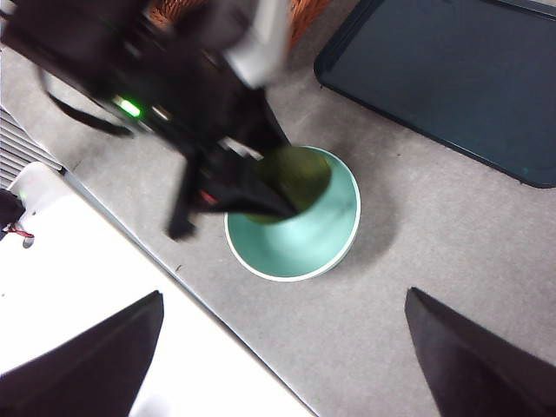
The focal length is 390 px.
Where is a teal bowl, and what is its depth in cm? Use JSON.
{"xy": [298, 248], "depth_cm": 37.1}
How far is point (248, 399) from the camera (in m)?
0.34
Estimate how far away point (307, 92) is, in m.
0.44
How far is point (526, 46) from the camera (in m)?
0.36
